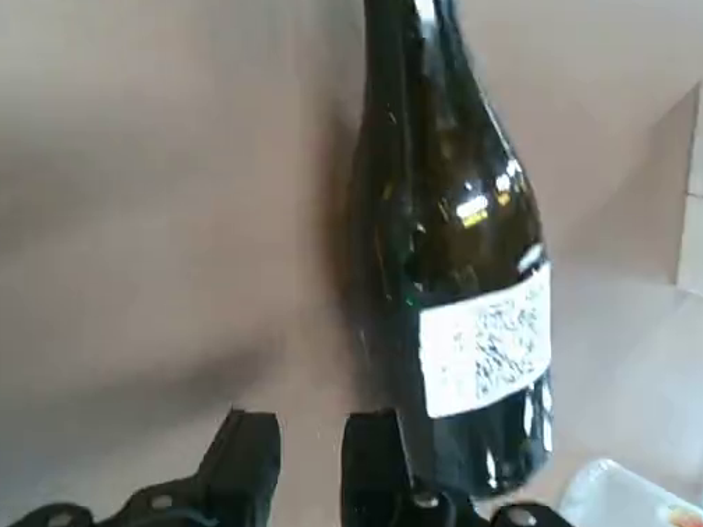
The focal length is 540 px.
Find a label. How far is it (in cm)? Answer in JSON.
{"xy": [486, 336], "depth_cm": 21.3}
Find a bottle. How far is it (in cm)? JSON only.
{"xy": [448, 233], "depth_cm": 20.3}
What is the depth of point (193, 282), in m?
0.217
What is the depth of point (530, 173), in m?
0.339
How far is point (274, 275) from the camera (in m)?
0.240
